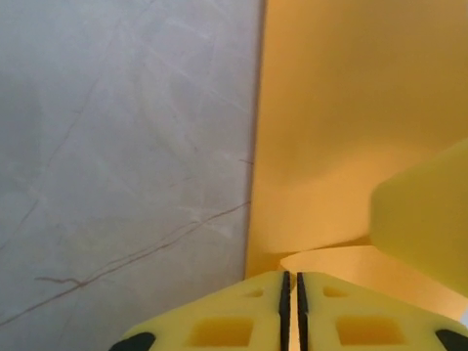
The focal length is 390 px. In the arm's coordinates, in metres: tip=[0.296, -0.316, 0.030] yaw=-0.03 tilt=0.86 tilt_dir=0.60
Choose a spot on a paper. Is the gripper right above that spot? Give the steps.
Paper: pixel (370, 90)
Spot straight below the gripper: (265, 280)
Gap right in the picture ≈ 0.042 m
Gap up in the picture ≈ 0.054 m
Picture right, in the arm's axes = (cos(yaw), sin(yaw)) = (cos(-0.03), sin(-0.03)) = (1.000, -0.030)
Picture up, in the arm's axes = (-sin(yaw), cos(yaw)) = (0.030, 1.000)
Move = gap right * picture right + gap up * picture up = 0.042 * (1.000, -0.030) + 0.054 * (0.030, 1.000) = (0.044, 0.053) m
Target = tip + move = (0.296, -0.316) + (0.044, 0.053) = (0.340, -0.263) m
Distance to move = sqrt(0.044^2 + 0.053^2) = 0.069 m
Lined up (within 0.02 m)? 0.069 >= 0.02, so no
